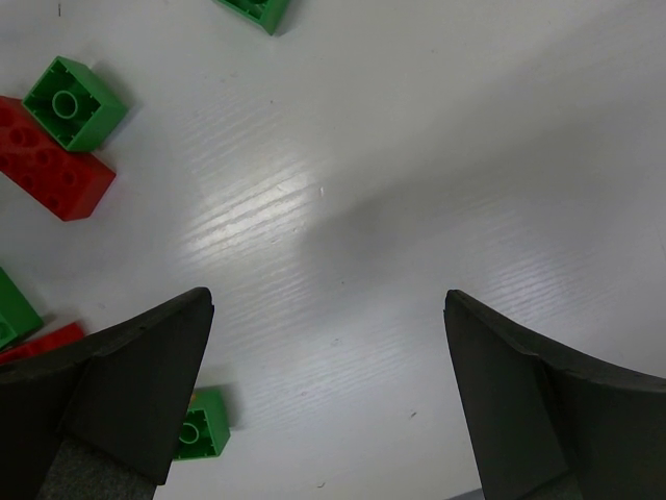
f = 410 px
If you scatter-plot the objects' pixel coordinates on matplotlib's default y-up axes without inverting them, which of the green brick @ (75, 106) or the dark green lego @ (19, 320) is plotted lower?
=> The green brick
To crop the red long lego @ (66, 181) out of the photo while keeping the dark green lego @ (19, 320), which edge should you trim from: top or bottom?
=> Top
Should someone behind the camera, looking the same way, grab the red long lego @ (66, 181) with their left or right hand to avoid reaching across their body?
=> Left
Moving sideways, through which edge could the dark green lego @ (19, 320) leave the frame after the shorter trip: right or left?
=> Left
